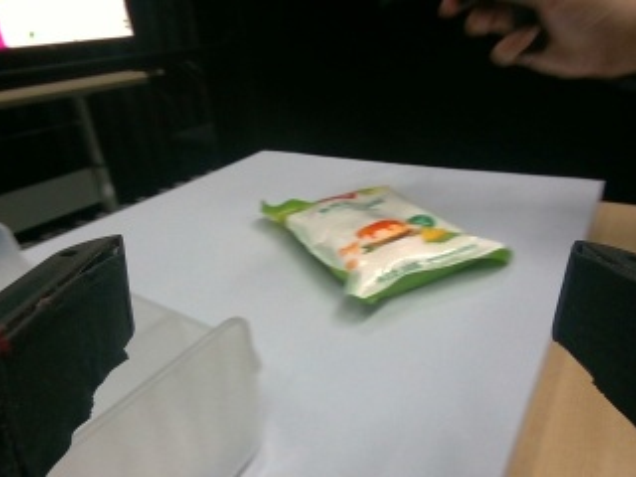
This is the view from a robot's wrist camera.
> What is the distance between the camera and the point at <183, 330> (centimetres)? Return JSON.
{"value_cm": 23.9}
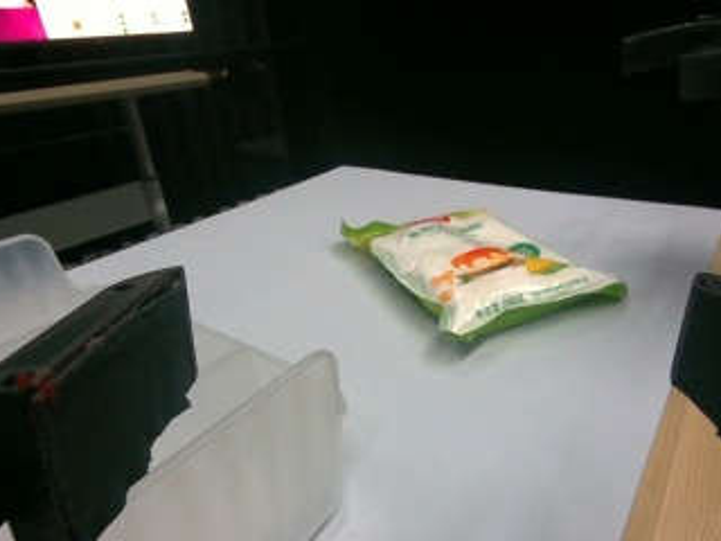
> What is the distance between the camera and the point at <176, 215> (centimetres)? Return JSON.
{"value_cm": 230.0}
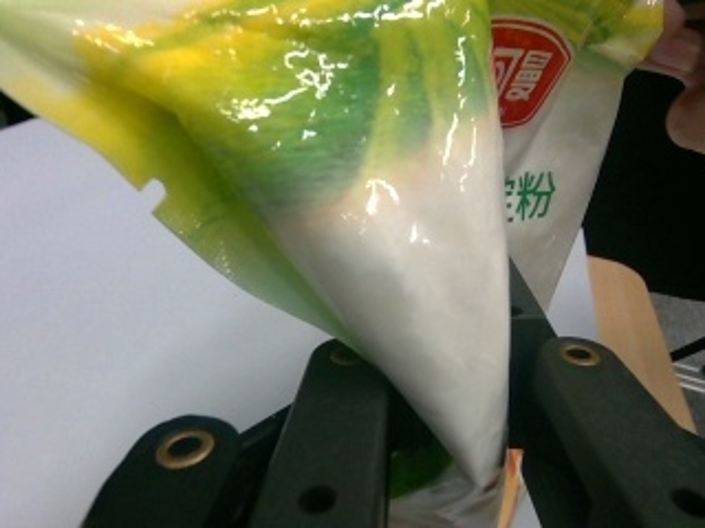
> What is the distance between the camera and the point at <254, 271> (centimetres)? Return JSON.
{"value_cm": 7.9}
